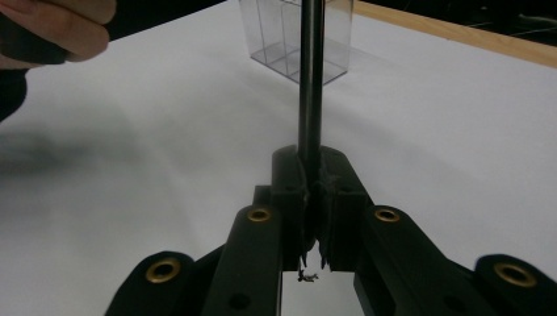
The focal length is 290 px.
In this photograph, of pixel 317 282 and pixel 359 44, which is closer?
pixel 317 282

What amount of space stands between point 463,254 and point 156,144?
0.262 meters

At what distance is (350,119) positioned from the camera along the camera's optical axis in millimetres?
272

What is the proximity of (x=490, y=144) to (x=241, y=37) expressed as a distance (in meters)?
0.346

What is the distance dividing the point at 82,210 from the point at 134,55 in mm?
278

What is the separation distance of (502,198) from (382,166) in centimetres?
8.1

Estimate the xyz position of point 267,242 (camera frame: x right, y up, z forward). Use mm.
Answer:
(-2, -19, 62)

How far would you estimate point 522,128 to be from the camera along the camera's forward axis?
24.0cm

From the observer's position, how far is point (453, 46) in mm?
343

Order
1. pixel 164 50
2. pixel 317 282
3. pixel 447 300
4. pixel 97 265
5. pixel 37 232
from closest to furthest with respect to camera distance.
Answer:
1. pixel 447 300
2. pixel 317 282
3. pixel 97 265
4. pixel 37 232
5. pixel 164 50

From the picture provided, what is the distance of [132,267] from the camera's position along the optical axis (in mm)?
190

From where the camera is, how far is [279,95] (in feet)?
1.024

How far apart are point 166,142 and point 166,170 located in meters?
0.037

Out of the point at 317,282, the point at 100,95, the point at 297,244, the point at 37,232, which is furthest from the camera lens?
the point at 100,95

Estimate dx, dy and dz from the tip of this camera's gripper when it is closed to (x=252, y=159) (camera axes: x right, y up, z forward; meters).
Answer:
(-0.031, 0.005, 0.135)

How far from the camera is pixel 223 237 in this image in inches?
7.84

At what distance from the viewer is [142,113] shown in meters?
0.313

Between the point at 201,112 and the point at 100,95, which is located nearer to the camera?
the point at 201,112

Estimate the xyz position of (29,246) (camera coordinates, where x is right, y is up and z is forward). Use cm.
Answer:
(-18.5, -6.6, 21.1)

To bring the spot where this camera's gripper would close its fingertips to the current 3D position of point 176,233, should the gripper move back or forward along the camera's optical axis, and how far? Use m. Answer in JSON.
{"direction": "forward", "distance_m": 0.092}

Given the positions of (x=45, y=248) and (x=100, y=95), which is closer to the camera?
(x=45, y=248)

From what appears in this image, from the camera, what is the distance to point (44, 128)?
31.5cm

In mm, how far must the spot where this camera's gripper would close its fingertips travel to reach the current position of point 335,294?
94

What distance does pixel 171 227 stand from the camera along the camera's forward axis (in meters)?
0.209

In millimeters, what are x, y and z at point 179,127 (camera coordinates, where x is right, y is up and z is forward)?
(-101, 31, 291)

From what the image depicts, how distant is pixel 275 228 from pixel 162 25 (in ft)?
1.756

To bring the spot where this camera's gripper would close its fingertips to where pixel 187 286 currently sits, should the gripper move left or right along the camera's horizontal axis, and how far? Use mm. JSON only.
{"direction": "left", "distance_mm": 27}
